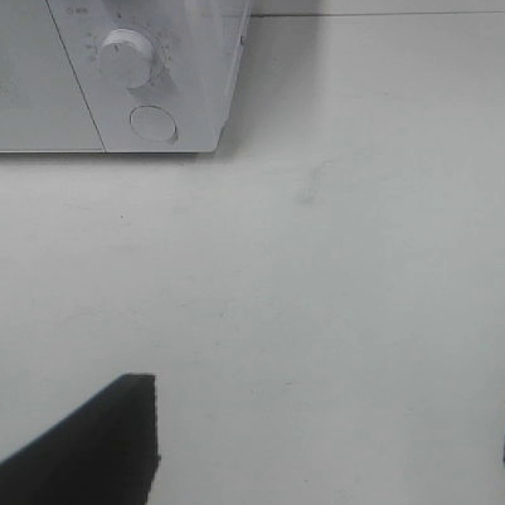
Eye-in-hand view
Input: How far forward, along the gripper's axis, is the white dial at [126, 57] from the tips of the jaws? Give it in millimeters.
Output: 358 mm.
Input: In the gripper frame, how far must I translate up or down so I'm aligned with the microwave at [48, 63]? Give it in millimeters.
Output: 37 mm up.
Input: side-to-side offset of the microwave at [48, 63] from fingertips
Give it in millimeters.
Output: 200 mm to the left.
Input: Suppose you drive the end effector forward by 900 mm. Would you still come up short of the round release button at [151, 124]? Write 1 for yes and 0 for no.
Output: 0
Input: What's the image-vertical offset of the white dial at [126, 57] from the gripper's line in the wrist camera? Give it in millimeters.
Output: 43 mm up.
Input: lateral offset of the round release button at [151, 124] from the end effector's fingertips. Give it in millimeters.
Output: 135 mm to the left.
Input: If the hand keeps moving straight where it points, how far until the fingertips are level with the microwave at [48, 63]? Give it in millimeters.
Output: 386 mm.
